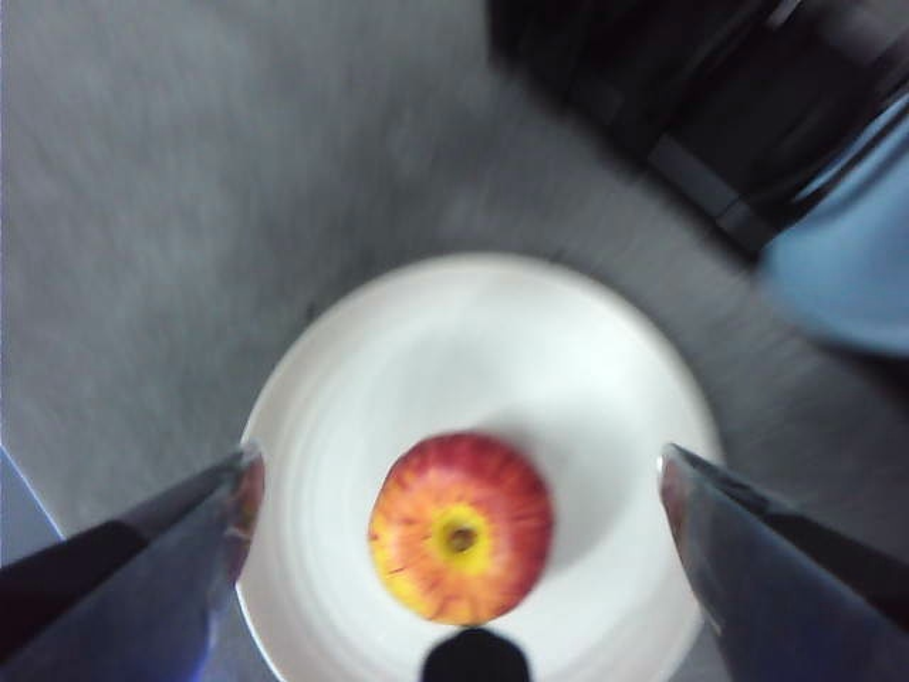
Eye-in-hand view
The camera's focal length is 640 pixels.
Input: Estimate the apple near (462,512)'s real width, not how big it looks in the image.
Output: ~6.1 centimetres
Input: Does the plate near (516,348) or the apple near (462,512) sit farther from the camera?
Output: The plate
